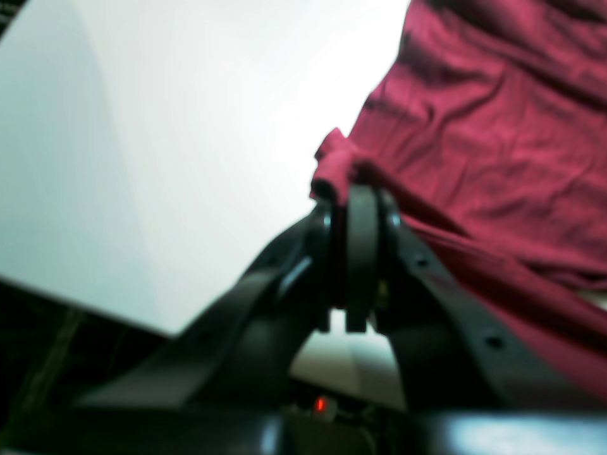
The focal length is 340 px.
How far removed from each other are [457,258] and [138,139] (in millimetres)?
206

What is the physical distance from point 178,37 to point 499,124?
0.236m

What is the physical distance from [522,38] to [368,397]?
0.296m

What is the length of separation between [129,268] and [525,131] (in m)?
0.279

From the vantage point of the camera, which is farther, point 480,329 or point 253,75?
point 253,75

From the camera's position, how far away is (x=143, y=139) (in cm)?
22.9

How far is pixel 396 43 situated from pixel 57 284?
0.891 feet

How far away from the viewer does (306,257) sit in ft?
0.293

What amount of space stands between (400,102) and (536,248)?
0.442ft

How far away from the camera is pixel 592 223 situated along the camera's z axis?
217mm

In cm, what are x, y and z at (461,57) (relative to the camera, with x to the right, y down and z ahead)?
(12.0, -12.9, 24.8)

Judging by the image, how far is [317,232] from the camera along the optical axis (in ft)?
0.317

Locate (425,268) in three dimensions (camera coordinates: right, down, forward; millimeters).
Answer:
(30, 10, 81)

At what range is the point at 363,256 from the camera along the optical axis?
0.097m

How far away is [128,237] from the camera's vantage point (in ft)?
0.695

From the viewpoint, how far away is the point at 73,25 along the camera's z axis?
251mm

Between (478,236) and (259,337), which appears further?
(478,236)

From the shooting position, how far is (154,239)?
0.695ft

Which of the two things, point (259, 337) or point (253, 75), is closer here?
point (259, 337)

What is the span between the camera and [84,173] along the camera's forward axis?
222 mm

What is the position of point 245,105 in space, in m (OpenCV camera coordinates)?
(-0.038, -0.081, 0.238)
